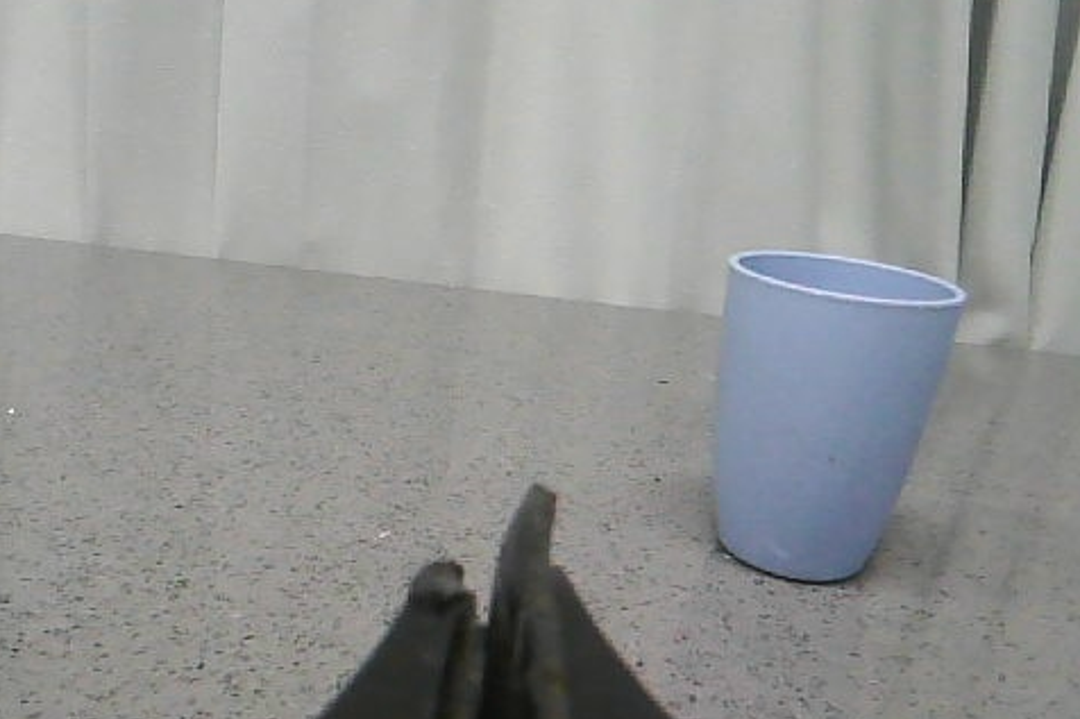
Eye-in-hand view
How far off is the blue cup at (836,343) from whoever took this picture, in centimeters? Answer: Depth: 35 cm.
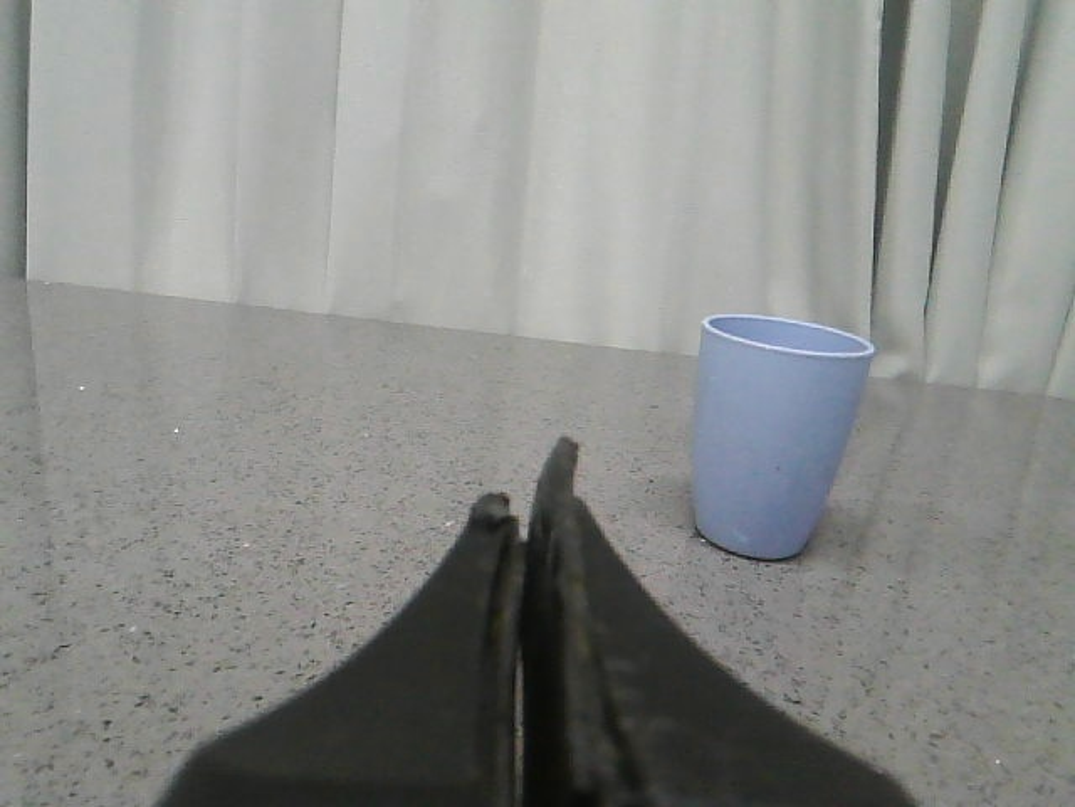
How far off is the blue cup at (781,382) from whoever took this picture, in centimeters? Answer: Depth: 36 cm.
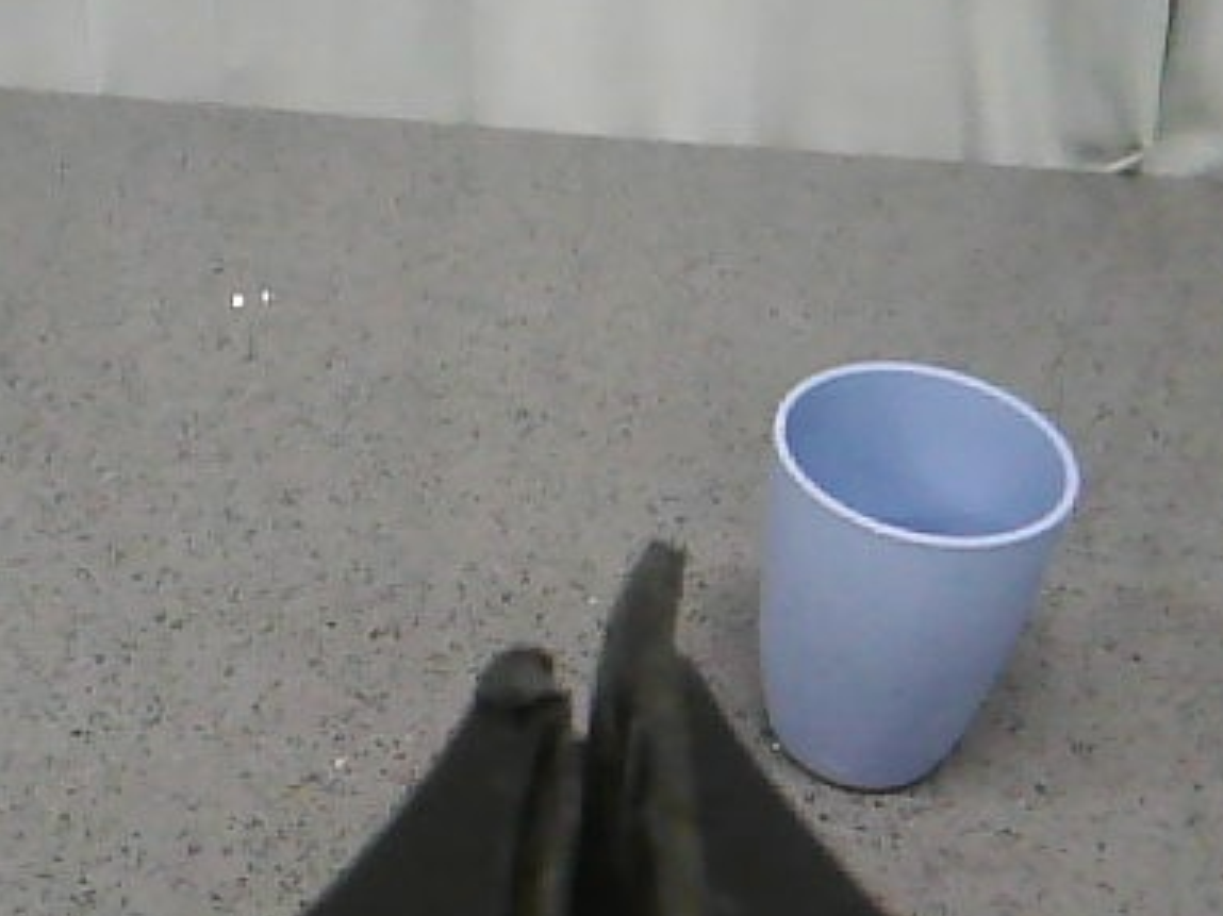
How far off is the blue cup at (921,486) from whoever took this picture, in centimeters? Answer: Depth: 46 cm.
